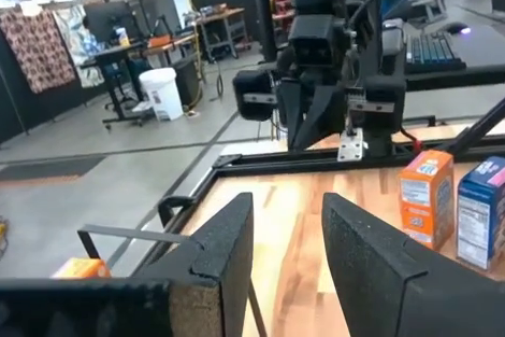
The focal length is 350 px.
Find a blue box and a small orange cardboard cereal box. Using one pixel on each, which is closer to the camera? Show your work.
Blue box: at (491, 186), depth ≈ 38.8 cm
Small orange cardboard cereal box: at (80, 267), depth ≈ 33.8 cm
Comparison: 33.8 < 38.8
Closer: small orange cardboard cereal box
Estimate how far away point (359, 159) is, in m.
0.72
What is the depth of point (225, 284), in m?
0.06
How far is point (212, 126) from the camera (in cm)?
384.5
